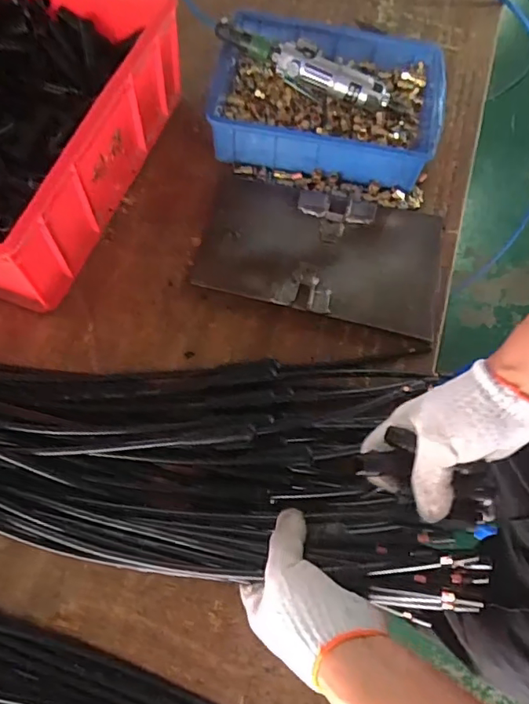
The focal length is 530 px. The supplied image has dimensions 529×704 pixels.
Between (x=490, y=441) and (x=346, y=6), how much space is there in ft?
2.72

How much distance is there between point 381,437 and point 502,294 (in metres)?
1.25

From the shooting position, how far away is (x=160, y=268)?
2.212 ft

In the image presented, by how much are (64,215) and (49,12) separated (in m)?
0.34

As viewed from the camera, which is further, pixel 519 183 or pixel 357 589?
pixel 519 183

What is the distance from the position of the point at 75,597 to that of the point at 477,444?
1.347ft

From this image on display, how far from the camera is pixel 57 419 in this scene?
1.834ft

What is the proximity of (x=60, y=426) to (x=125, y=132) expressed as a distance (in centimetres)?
37.3

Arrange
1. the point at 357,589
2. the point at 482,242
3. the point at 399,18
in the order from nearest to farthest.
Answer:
1. the point at 357,589
2. the point at 399,18
3. the point at 482,242

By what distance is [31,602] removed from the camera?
1.714ft

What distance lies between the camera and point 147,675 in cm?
49.6

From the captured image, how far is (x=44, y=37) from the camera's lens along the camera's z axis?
2.346 ft

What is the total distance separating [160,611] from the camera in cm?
52.2

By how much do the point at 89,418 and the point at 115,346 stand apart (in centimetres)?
10.1

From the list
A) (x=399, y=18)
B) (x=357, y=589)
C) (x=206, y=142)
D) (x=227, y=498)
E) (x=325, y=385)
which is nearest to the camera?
(x=357, y=589)

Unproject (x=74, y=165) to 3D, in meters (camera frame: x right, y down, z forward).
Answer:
(-0.203, -0.199, 0.563)

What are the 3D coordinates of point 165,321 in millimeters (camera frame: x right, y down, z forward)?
(-121, -38, 649)

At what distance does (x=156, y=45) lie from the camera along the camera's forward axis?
64.8cm

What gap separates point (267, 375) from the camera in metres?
0.58

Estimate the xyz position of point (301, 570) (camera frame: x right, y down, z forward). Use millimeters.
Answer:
(28, 167, 403)

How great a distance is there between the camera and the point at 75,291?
0.64 meters

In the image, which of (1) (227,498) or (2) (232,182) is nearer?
(1) (227,498)

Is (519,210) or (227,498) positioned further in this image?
(519,210)
